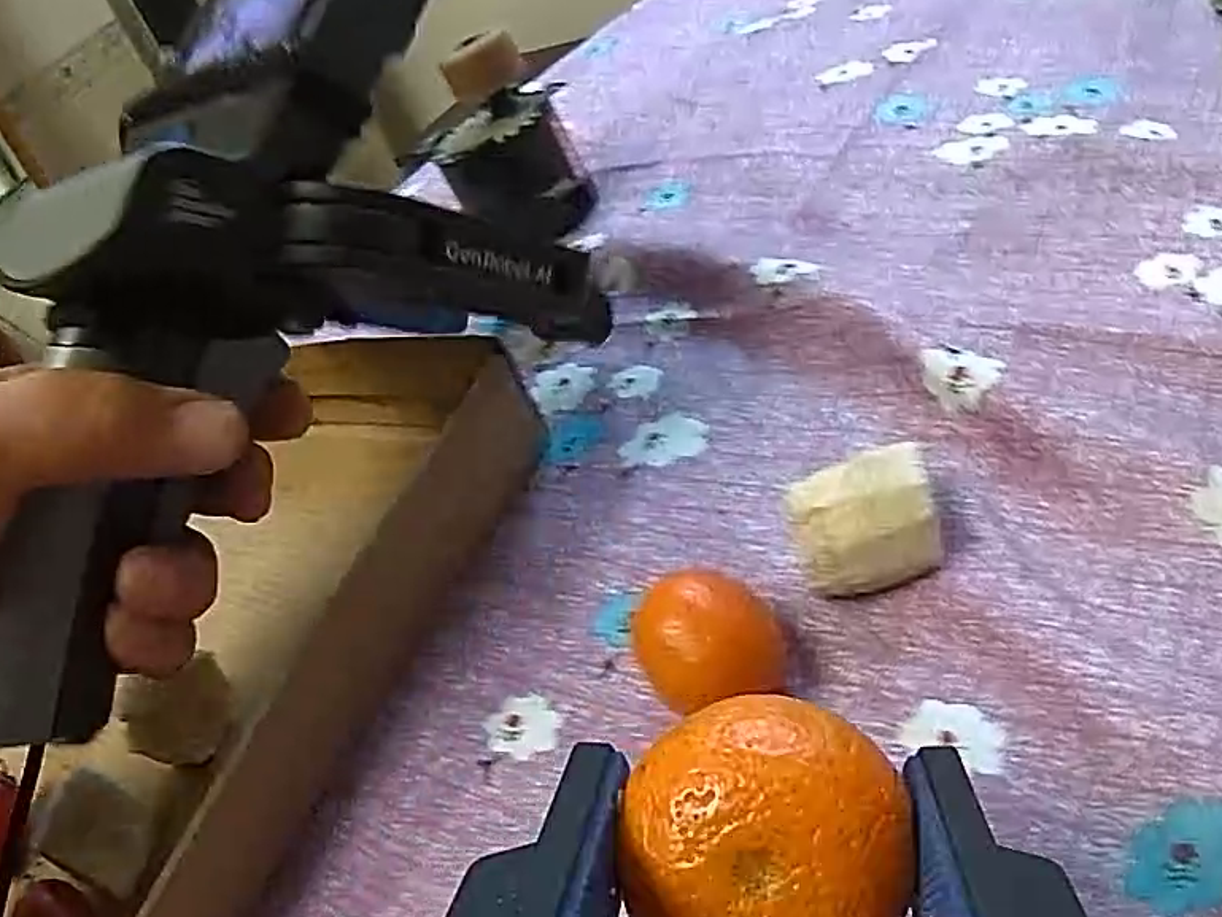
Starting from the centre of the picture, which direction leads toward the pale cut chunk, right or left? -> right
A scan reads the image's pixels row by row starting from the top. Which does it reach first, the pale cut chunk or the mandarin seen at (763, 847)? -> the pale cut chunk
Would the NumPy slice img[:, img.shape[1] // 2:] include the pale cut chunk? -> yes
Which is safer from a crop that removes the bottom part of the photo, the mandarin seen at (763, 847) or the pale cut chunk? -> the pale cut chunk
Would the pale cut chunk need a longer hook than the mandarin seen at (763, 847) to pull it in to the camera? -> yes
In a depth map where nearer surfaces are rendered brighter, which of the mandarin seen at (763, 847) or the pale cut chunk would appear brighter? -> the mandarin
